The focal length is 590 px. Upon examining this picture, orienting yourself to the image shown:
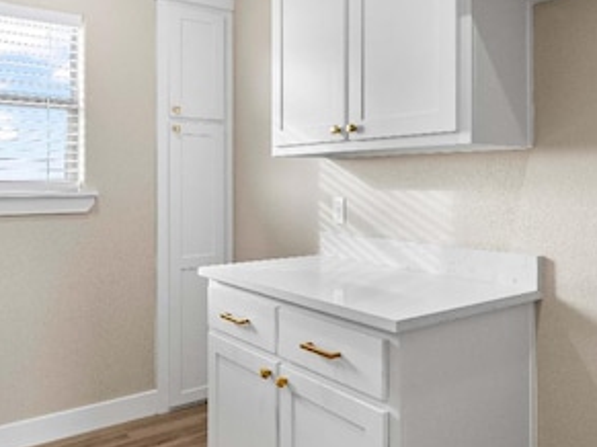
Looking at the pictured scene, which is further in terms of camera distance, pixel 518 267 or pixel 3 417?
pixel 3 417

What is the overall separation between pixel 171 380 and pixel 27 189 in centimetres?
132

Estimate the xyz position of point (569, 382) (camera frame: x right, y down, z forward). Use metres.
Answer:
(0.84, 0.49, 1.86)

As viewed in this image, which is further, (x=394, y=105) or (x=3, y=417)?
(x=3, y=417)

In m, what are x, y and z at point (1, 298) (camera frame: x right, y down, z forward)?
(-1.43, 0.35, 2.91)

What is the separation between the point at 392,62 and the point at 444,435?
3.74 feet

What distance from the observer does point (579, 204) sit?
5.88ft

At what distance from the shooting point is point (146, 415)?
3374 millimetres

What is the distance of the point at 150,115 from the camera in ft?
10.8

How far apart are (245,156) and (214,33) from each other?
751 mm

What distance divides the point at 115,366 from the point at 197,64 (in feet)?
5.71

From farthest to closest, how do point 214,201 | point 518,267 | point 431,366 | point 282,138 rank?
point 214,201 → point 282,138 → point 518,267 → point 431,366

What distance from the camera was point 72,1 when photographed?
118 inches

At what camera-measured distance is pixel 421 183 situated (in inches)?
89.8

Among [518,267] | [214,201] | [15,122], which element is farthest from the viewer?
[214,201]

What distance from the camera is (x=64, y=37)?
3.01m

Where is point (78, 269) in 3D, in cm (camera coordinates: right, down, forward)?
(-114, 23, 312)

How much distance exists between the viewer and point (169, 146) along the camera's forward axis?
3.35 metres

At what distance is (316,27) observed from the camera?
221cm

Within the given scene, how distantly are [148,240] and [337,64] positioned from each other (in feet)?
5.56

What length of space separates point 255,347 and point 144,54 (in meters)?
1.91

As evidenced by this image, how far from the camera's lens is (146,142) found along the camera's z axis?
129 inches

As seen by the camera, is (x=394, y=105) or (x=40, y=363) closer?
(x=394, y=105)
